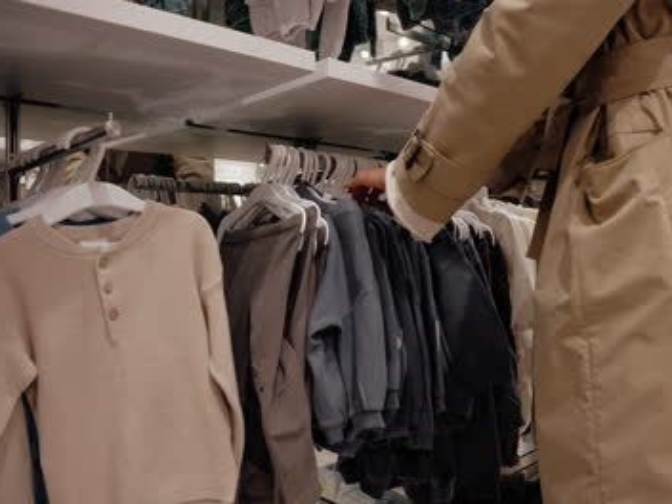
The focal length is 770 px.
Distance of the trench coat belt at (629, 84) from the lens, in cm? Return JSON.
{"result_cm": 114.1}
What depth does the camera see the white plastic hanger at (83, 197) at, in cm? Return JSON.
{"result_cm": 130.2}
